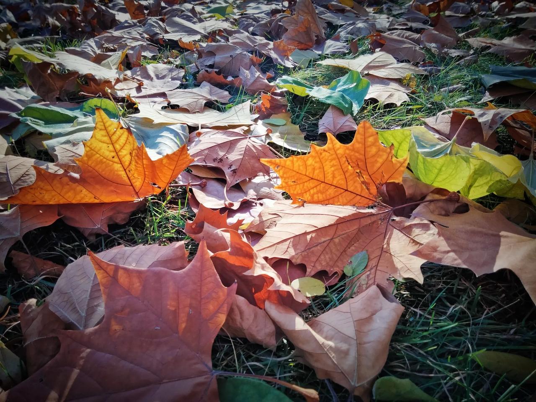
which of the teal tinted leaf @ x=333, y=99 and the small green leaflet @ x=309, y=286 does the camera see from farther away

The teal tinted leaf.

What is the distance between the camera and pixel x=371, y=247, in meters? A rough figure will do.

Somewhere near 0.33m.

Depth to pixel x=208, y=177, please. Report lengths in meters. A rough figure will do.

I'd estimate 0.42m.

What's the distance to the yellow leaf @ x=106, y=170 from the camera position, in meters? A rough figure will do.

Close to 0.35m.

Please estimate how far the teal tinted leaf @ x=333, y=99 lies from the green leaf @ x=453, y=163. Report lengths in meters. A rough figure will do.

Somewhere around 0.22m.

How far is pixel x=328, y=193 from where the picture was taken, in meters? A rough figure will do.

Maybe 0.34m.

